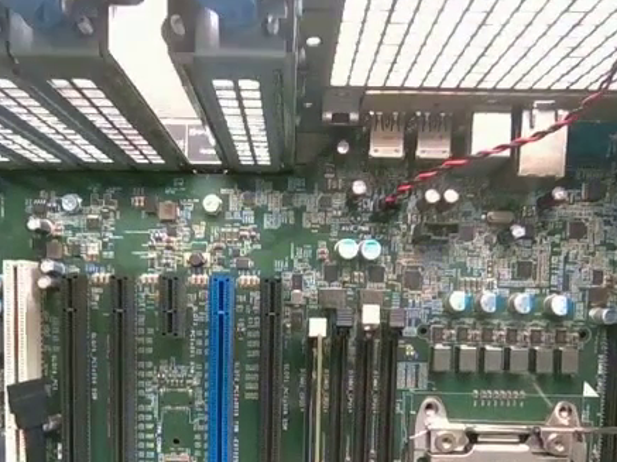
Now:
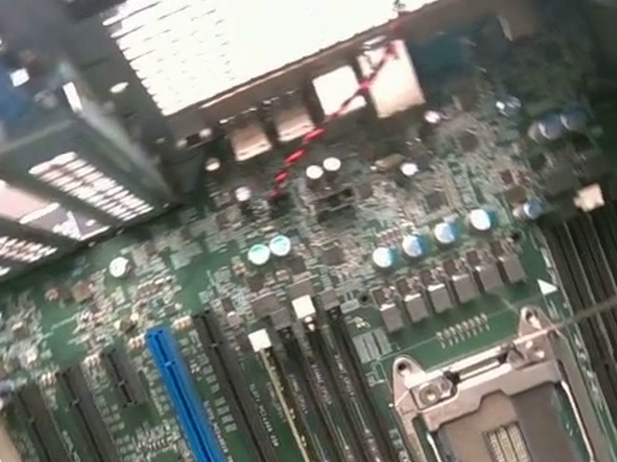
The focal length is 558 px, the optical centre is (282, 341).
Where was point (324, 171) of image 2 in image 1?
[440, 199]
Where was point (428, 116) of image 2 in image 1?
[555, 191]
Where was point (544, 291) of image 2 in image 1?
[585, 394]
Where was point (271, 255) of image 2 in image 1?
[359, 254]
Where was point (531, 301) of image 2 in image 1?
[570, 398]
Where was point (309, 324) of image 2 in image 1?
[367, 332]
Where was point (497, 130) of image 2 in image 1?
[608, 231]
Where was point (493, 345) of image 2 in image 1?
[520, 422]
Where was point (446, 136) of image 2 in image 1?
[560, 216]
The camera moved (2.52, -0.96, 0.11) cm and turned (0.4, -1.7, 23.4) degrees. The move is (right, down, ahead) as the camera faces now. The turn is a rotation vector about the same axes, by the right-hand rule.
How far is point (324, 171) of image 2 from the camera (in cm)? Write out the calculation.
Match in image 1: (440, 199)
Lens distortion: small
With the camera's turn undone = (440, 199) rotated by (-0.4, 1.7, -23.4) degrees = (388, 147)
Disparity in x = 388 − 324 = 64 px
Pixels from centre = 388 − 282 = 106 px
Depth = (focal length × move right − pixels from centre × move ahead) / disparity = (558 × 2.52 − 106 × 0.11) / 64 = (1406.16 − 11.66) / 64 = 1394.5 / 64 = 21.8 cm
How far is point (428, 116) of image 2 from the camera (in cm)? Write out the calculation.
Match in image 1: (555, 191)
Lens distortion: small
With the camera's turn undone = (555, 191) rotated by (-0.4, 1.7, -23.4) degrees = (492, 93)
Disparity in x = 492 − 428 = 64 px
Pixels from centre = 492 − 282 = 210 px
Depth = (focal length × move right − pixels from centre × move ahead) / disparity = (558 × 2.52 − 210 × 0.11) / 64 = (1406.16 − 23.1) / 64 = 1383.06 / 64 = 21.6 cm
